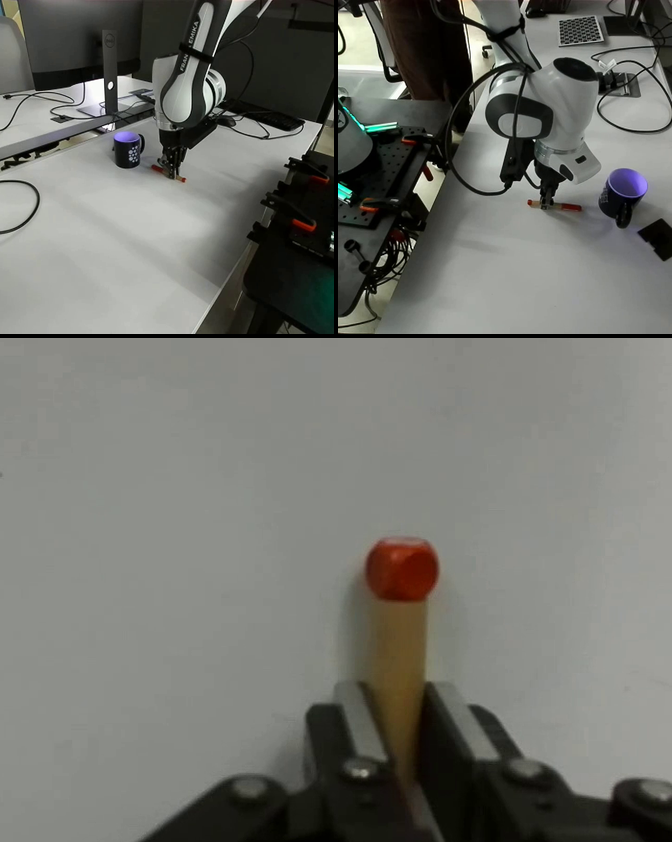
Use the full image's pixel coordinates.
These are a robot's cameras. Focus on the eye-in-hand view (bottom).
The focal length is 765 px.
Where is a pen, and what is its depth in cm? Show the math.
Pixel: (400, 642)
Edge pixels: (366, 660), (426, 660)
Apparent size = 426 − 366 = 60 px
Actual size ≈ 1.2 cm
Distance from the camera = focal length × actual size ÷ apparent size = 765 × 1.2 ÷ 60 = 15.3 cm
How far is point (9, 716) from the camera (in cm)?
18.2
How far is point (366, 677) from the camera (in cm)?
17.1
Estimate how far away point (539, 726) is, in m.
0.170
